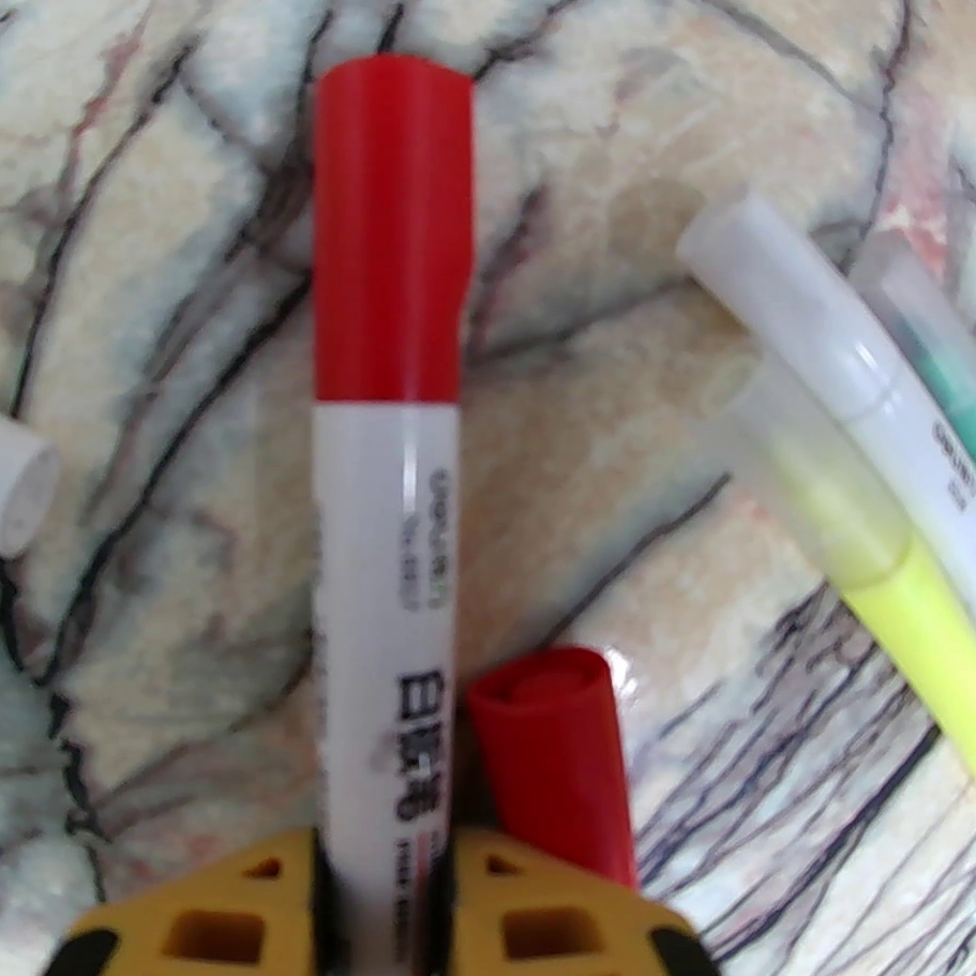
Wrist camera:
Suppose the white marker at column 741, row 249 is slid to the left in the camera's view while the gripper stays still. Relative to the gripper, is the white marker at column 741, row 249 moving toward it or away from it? Toward it
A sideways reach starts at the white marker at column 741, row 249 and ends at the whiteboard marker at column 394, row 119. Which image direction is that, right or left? Left
